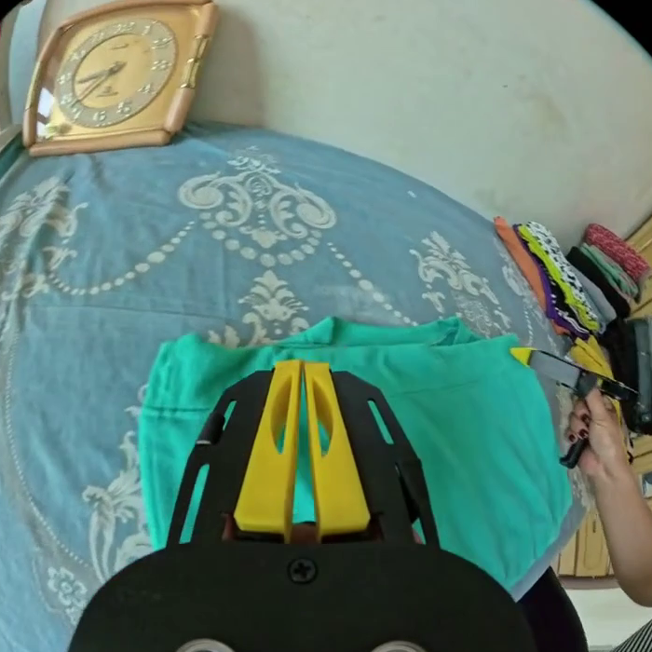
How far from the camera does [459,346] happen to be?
600 mm

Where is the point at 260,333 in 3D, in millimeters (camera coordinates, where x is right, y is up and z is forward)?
(-115, -12, 452)

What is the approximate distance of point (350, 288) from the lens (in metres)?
0.60

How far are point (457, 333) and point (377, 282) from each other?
0.24 meters

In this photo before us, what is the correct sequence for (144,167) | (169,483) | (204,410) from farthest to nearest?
(144,167) → (204,410) → (169,483)

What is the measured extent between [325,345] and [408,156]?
121.4cm

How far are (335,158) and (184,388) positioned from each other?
1.04m

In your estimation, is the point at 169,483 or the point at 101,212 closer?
the point at 169,483

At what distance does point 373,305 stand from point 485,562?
0.60 meters

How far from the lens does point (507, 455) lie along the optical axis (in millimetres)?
504

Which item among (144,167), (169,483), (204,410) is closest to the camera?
(169,483)

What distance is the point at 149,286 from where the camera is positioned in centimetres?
41.2

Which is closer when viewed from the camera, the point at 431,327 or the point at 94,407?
the point at 94,407

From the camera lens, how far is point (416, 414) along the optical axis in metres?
0.46

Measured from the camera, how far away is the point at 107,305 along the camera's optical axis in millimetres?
361

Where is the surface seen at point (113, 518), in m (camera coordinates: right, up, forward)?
(-0.281, -0.241, 0.207)

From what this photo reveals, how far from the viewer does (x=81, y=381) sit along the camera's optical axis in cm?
28.3

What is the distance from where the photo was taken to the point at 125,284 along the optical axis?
394 millimetres

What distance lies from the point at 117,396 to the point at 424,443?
51.9 centimetres

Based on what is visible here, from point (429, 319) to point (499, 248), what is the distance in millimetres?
1048

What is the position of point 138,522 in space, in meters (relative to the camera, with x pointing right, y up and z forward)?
(-0.246, -0.248, 0.219)

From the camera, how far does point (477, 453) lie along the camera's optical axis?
0.47 m

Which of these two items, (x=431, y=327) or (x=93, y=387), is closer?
(x=93, y=387)
